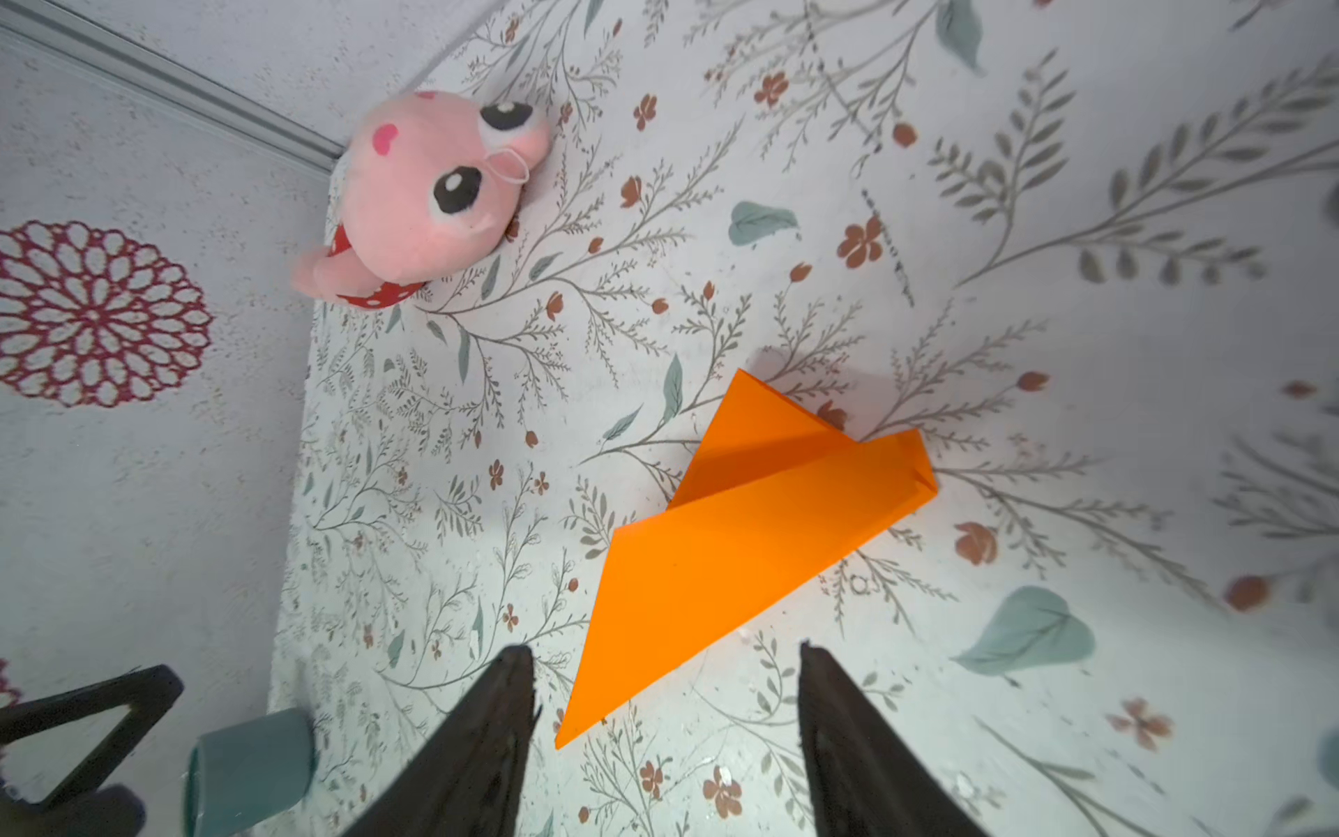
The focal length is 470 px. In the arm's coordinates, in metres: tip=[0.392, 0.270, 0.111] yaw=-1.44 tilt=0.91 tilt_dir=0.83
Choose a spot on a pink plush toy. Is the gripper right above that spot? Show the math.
Pink plush toy: pixel (443, 158)
Going straight down, the gripper lands at: (828, 599)
Gap right in the image ~ -0.169 m
Gap up in the image ~ 0.202 m
Image right, in the arm's axes = (cos(yaw), sin(yaw)) = (cos(-1.44), sin(-1.44)) = (0.130, -0.991)
Image up, in the arm's axes = (-sin(yaw), cos(yaw)) = (0.991, 0.130)
Move = gap right * image right + gap up * image up = -0.169 * (0.130, -0.991) + 0.202 * (0.991, 0.130) = (0.178, 0.194) m
New position = tip + move = (0.392, 0.270) + (0.178, 0.194) = (0.570, 0.464) m
Distance to move = sqrt(0.178**2 + 0.194**2) = 0.263 m
Lined up (within 0.02 m)? 0.263 >= 0.02, so no
